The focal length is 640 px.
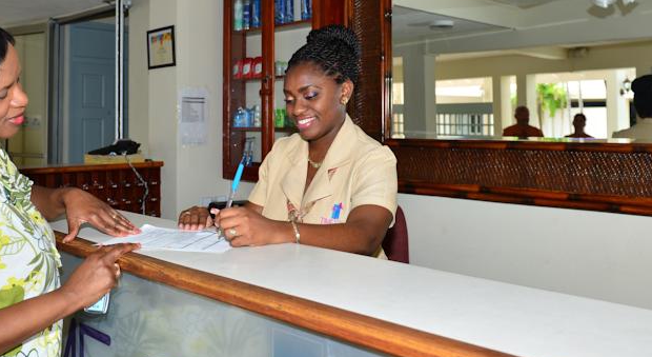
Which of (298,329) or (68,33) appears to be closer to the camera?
(298,329)

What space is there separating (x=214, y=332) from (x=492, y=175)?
7.84 feet

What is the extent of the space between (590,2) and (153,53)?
287 centimetres

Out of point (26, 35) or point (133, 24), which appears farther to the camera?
point (26, 35)

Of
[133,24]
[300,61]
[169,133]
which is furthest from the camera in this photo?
[133,24]

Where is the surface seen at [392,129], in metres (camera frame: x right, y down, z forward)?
(0.38, -0.28, 3.69)

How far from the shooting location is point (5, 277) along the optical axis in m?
1.01

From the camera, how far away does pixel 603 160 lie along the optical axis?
9.71ft

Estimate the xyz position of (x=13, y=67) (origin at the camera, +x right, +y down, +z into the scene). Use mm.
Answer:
(-519, -183, 1037)

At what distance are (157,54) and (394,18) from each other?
1.78 m

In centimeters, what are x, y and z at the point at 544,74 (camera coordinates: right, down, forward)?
(104, -50, 314)

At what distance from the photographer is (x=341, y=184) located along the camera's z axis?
1785 mm

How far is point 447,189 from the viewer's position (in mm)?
3477

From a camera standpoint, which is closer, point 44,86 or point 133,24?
point 133,24

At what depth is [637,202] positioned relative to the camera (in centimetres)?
286

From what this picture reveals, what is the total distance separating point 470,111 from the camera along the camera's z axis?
337 centimetres

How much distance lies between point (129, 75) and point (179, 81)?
127cm

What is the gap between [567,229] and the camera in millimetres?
3091

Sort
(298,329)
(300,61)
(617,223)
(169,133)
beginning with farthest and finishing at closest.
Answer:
1. (169,133)
2. (617,223)
3. (300,61)
4. (298,329)

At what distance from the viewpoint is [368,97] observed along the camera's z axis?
3.75 meters

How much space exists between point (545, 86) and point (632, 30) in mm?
433

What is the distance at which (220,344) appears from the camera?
1171mm

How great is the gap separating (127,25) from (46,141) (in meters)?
1.49
